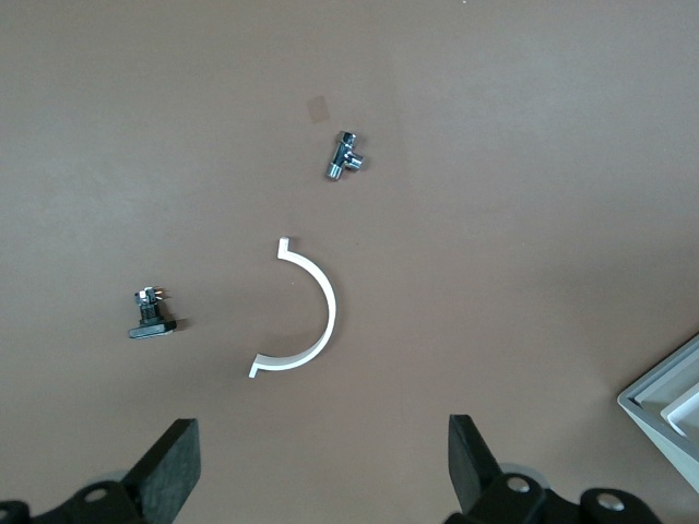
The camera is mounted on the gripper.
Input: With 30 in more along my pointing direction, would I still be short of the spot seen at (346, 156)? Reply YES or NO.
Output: NO
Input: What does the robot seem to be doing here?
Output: Probably picking up small parts.
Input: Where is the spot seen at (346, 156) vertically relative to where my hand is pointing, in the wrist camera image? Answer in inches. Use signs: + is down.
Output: -6.5
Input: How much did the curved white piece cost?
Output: Can't tell from the photo.
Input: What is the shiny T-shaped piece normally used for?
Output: Probably joining pipes or tubes.
